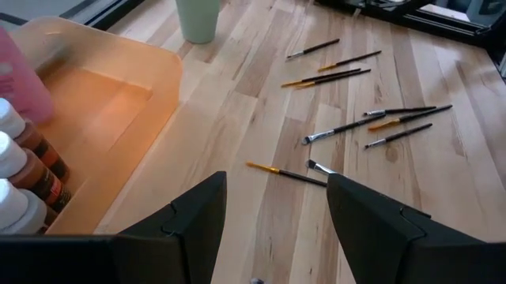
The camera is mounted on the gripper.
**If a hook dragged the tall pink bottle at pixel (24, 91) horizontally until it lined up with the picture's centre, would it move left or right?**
Right

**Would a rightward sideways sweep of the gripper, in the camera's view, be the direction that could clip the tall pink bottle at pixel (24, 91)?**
No

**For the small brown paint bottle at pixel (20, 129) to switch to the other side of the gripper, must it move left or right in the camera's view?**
Right

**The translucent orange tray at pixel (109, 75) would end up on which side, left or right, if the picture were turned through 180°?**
Right

